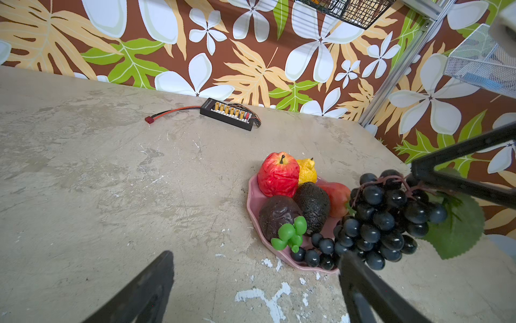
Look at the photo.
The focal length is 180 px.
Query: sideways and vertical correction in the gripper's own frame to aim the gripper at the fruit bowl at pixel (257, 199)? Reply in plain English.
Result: Aligning the claw with the fruit bowl at pixel (257, 199) in the gripper frame takes 0.1 cm right and 10.5 cm down.
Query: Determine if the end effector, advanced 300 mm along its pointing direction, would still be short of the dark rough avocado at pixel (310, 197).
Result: no
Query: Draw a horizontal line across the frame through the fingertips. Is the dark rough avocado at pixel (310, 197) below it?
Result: No.
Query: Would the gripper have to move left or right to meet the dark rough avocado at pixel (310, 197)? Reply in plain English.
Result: To line up with the dark rough avocado at pixel (310, 197), the gripper must shift right.
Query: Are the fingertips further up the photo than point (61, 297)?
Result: Yes.
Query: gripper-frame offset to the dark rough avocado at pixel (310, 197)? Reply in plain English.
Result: In the end effector's own frame, reaching the dark rough avocado at pixel (310, 197) takes a move of 8.1 cm right, 8.3 cm down and 15.6 cm forward.
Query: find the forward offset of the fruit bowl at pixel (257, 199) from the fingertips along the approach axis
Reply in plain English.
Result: The approach depth from the fingertips to the fruit bowl at pixel (257, 199) is about 18.2 cm.
